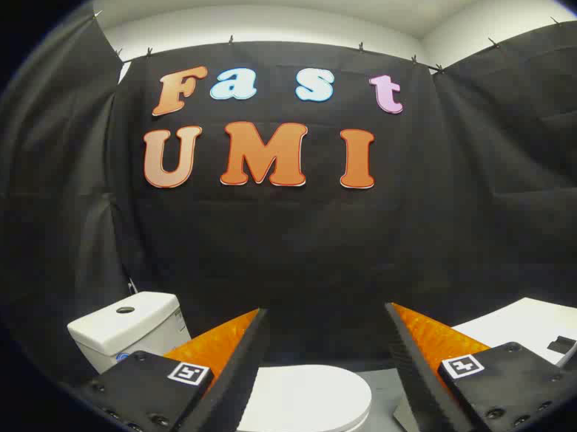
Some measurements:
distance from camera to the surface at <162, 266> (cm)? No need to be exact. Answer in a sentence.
Looking through the camera, the surface at <162, 266> is about 104 centimeters away.
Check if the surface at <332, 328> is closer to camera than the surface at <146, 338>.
no
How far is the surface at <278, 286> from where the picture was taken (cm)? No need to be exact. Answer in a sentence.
The range from the camera to the surface at <278, 286> is 103 centimeters.
